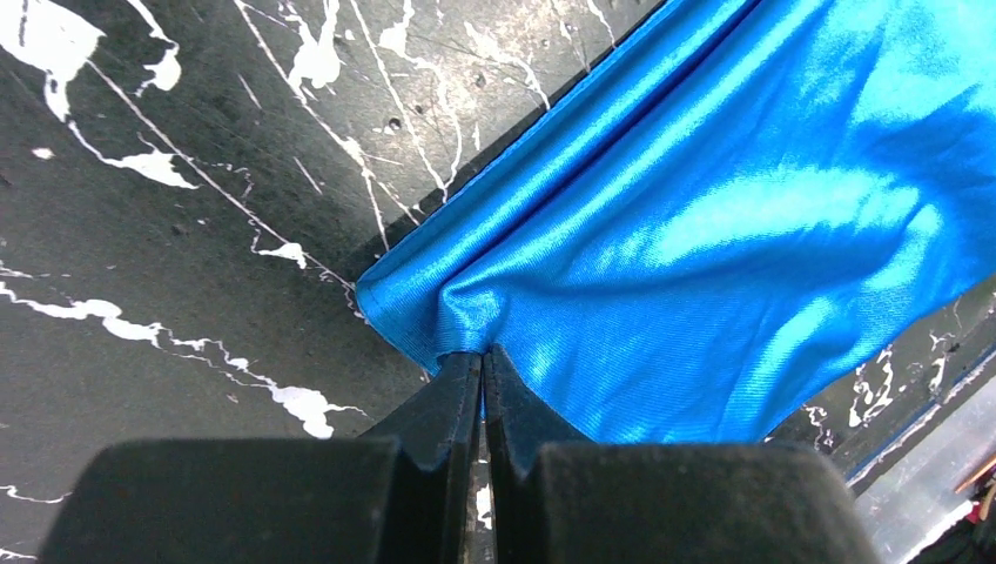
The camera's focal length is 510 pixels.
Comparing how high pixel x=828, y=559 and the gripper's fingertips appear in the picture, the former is lower.
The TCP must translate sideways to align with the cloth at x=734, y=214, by 4 in to the right.
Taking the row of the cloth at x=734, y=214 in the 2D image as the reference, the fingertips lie below it.
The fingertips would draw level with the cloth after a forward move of 2 in.
